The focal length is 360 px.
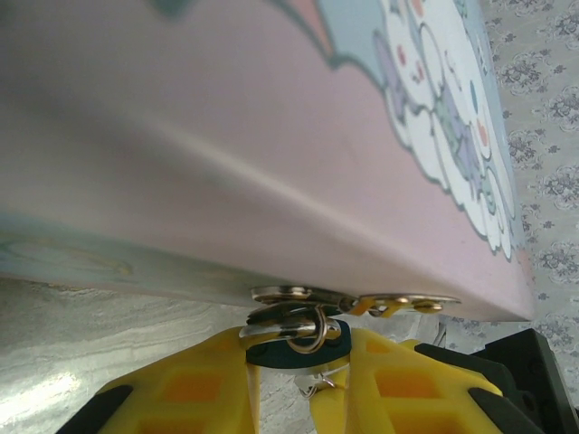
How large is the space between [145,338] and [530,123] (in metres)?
0.62

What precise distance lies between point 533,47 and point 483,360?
1.920 ft

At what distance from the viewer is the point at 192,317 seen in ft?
0.47

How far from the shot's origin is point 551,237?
0.55 m

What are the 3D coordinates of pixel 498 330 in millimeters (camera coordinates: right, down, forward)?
(346, 191, 594)

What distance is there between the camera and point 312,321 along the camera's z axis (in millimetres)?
77

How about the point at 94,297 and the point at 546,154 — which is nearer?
the point at 94,297

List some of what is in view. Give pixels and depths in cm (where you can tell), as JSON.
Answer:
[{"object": "silvery shackle", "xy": [308, 334], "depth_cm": 7.7}, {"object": "hasp", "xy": [362, 301]}]

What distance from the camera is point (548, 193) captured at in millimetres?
543

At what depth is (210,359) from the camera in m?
0.07

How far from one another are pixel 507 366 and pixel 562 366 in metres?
0.56

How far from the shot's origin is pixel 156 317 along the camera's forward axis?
0.13 metres

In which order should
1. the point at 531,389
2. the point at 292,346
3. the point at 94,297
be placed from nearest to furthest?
the point at 292,346 → the point at 94,297 → the point at 531,389

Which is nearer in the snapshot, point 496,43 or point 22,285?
point 22,285

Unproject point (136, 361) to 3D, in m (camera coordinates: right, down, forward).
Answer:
(-0.056, 0.051, 0.124)

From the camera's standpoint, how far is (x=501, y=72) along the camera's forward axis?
557 millimetres

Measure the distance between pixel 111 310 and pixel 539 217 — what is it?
2.053ft

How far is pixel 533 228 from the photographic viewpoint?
0.56 metres
